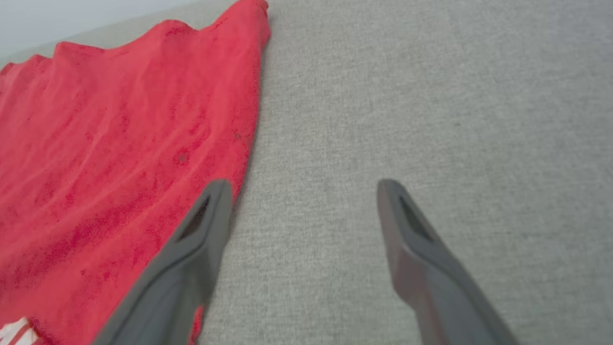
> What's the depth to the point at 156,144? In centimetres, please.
approximately 25.6 centimetres
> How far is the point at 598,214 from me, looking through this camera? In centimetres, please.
approximately 16.9 centimetres
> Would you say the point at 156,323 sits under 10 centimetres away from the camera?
yes
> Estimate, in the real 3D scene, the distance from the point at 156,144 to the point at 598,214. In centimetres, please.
approximately 25.4 centimetres
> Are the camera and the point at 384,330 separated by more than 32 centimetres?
no
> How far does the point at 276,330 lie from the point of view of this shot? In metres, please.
approximately 0.172 metres
